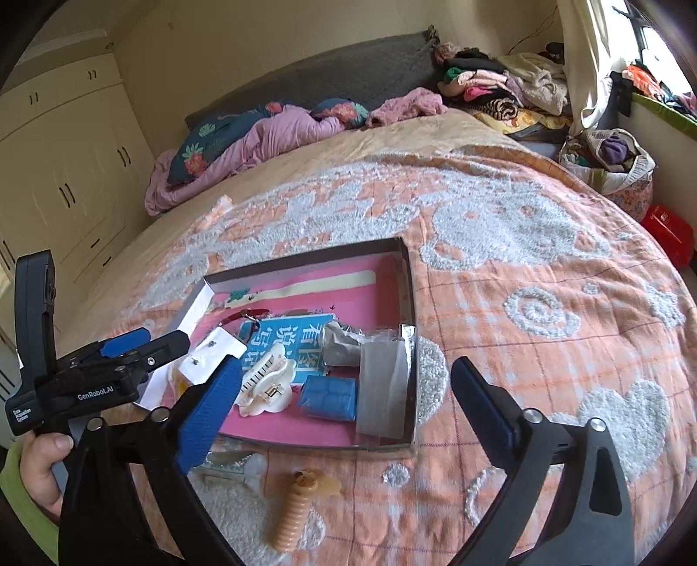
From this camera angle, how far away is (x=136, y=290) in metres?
0.555

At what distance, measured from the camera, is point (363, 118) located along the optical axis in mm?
1248

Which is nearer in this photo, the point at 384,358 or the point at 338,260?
the point at 384,358

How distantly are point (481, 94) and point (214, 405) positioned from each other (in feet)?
5.287

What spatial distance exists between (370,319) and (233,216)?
0.575 m

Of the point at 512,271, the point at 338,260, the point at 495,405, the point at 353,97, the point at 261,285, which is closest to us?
the point at 495,405

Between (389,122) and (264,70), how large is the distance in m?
1.372

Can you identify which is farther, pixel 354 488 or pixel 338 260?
pixel 338 260

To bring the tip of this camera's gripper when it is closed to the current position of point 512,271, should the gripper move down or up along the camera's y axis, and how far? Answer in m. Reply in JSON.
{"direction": "up", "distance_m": 0.052}

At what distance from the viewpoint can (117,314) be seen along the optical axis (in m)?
0.497

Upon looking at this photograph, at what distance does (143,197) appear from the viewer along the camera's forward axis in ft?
6.574

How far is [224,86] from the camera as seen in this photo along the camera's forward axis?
165.2 centimetres

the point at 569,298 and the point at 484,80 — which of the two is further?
the point at 484,80

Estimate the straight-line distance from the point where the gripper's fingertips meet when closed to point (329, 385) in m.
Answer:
0.074

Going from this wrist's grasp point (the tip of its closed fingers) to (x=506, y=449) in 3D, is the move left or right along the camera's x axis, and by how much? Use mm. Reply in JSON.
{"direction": "right", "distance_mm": 47}

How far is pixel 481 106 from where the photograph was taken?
3.492ft

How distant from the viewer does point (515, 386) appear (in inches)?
6.29

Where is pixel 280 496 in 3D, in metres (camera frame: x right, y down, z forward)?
(-0.051, 0.164, 0.155)

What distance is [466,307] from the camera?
232 millimetres

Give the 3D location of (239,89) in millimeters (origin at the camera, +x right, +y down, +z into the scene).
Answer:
(-871, -1612, 1622)

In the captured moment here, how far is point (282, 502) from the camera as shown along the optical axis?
151mm

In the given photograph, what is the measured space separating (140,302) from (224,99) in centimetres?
204.2

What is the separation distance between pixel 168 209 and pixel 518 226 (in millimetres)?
1775

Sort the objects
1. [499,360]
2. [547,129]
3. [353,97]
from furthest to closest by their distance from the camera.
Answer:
[353,97] > [547,129] > [499,360]

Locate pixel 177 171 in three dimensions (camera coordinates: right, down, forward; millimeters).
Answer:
(-974, -659, 1212)

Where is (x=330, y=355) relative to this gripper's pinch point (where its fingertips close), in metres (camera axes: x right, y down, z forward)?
(-0.014, 0.022, 0.089)

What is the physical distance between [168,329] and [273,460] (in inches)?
9.01
